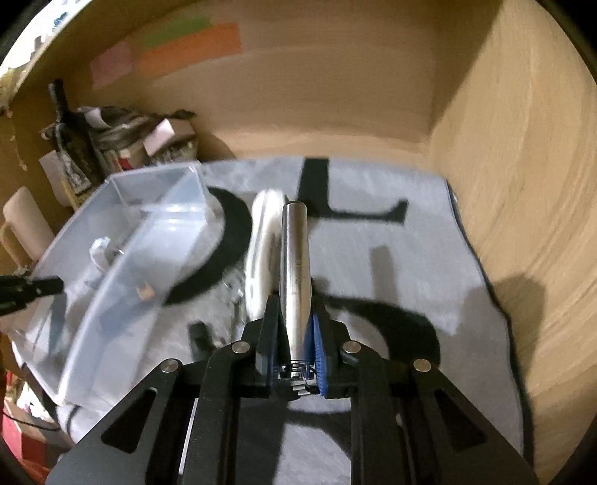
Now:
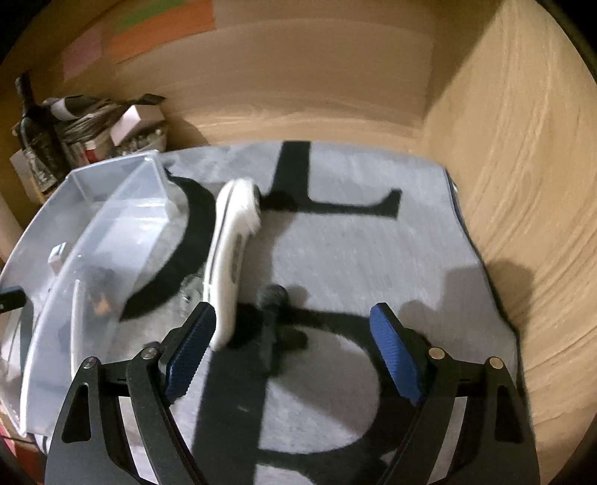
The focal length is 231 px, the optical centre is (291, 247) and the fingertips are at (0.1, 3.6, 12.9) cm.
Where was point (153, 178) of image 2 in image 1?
[194, 185]
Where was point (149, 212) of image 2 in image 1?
[188, 215]
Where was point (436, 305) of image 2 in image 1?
[436, 294]
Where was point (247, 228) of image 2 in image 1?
[279, 230]
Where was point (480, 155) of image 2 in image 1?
[475, 167]
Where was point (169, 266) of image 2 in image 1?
[210, 260]
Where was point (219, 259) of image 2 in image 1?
[259, 255]
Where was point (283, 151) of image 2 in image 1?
[304, 166]
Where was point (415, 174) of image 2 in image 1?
[420, 186]
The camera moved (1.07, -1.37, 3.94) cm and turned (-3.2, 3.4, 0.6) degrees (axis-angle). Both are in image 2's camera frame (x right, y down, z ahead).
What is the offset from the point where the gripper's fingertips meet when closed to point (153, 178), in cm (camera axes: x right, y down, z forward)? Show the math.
Match in image 1: (194, 185)
Lens distortion: too large to triangulate
Depth by eye ≈ 18.1 cm
Right of the camera ≈ -13.0 cm
Down from the camera ≈ -6.5 cm
Offset = (right, down, depth) − fingertips = (-13.0, -6.5, 18.1) − (0.1, 3.6, 12.9) = (-13.1, -10.1, 5.2) cm
Between the fingers? no
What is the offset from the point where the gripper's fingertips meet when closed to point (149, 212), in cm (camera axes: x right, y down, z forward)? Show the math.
Match in image 1: (188, 215)
Lens distortion: too large to triangulate
Depth by eye ≈ 22.3 cm
Right of the camera ≈ -16.2 cm
Down from the camera ≈ -4.0 cm
Offset = (right, down, depth) − fingertips = (-16.2, -4.0, 22.3) − (0.1, 3.6, 12.9) = (-16.3, -7.6, 9.4) cm
Between the fingers? no
